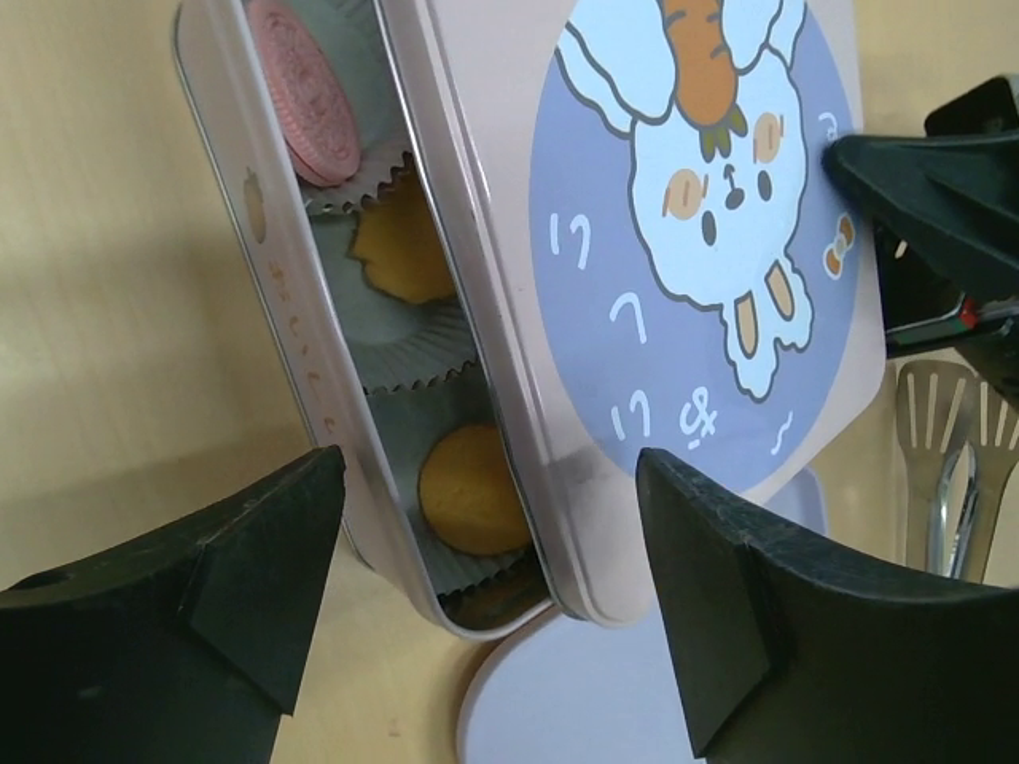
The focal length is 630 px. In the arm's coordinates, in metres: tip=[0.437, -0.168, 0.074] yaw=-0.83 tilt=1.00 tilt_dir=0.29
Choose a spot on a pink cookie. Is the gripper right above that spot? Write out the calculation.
Pink cookie: at (312, 110)
Where the gripper would land: (489, 458)
Offset right in the image ≈ -0.035 m
Offset up in the image ≈ 0.081 m
Image right, in the arm's axes = (cos(yaw), sin(yaw)) = (cos(-0.83), sin(-0.83)) = (0.675, -0.738)
Image up, in the arm's axes = (-sin(yaw), cos(yaw)) = (0.738, 0.675)
Move = offset right · image right + offset up · image up = -0.035 · (0.675, -0.738) + 0.081 · (0.738, 0.675) = (0.036, 0.081) m
Goal = tip + move = (0.437, -0.168) + (0.036, 0.081) = (0.473, -0.087) m
Length of the move = √(0.036² + 0.081²) = 0.089 m
Lined up (within 0.02 m)? 0.089 ≥ 0.02, so no
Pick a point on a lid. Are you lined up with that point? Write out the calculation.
Lid: at (663, 266)
Where the gripper would land: (489, 458)
Offset right in the image ≈ 0.048 m
Offset up in the image ≈ 0.048 m
Image right, in the arm's axes = (cos(yaw), sin(yaw)) = (cos(-0.83), sin(-0.83)) = (0.675, -0.738)
Image up, in the arm's axes = (-sin(yaw), cos(yaw)) = (0.738, 0.675)
Move = offset right · image right + offset up · image up = 0.048 · (0.675, -0.738) + 0.048 · (0.738, 0.675) = (0.068, -0.003) m
Goal = tip + move = (0.437, -0.168) + (0.068, -0.003) = (0.505, -0.171) m
Length of the move = √(0.068² + (-0.003)²) = 0.068 m
Lined up (within 0.02 m)? 0.068 ≥ 0.02, so no
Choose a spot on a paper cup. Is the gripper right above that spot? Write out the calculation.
Paper cup: at (405, 346)
Where the gripper would land: (489, 458)
Offset right in the image ≈ -0.003 m
Offset up in the image ≈ 0.028 m
Image right, in the arm's axes = (cos(yaw), sin(yaw)) = (cos(-0.83), sin(-0.83)) = (0.675, -0.738)
Image up, in the arm's axes = (-sin(yaw), cos(yaw)) = (0.738, 0.675)
Move = offset right · image right + offset up · image up = -0.003 · (0.675, -0.738) + 0.028 · (0.738, 0.675) = (0.019, 0.021) m
Goal = tip + move = (0.437, -0.168) + (0.019, 0.021) = (0.456, -0.147) m
Length of the move = √(0.019² + 0.021²) = 0.028 m
Lined up (within 0.02 m)? 0.028 ≥ 0.02, so no
